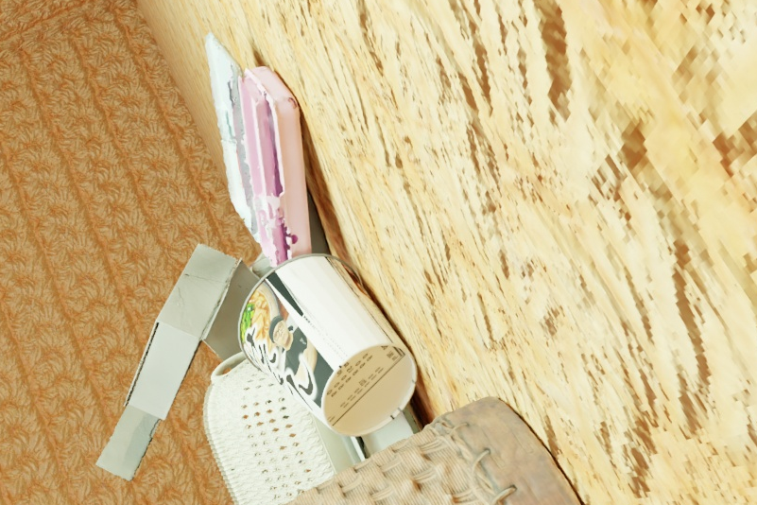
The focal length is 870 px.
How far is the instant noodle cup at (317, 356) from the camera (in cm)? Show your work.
Edges: (263, 277), (399, 413)
True span ~ 16.1 cm
Span in pixels = sqrt((399 - 263)**2 + (413 - 277)**2) = 192 px
Distance = focal length * true span / span in pixels = 870 * 16.1 / 192 = 73.0 cm
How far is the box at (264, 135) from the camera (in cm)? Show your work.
Edges: (211, 34), (276, 265)
True span ~ 21.3 cm
Span in pixels = sqrt((276 - 211)**2 + (265 - 34)**2) = 240 px
Distance = focal length * true span / span in pixels = 870 * 21.3 / 240 = 77.2 cm
